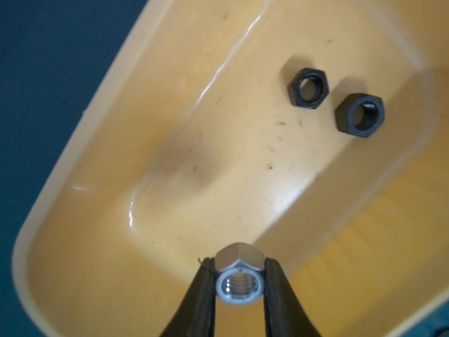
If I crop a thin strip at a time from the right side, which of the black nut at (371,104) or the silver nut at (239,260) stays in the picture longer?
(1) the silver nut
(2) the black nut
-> 1
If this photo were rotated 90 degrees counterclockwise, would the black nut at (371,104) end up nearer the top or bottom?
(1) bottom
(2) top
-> 2
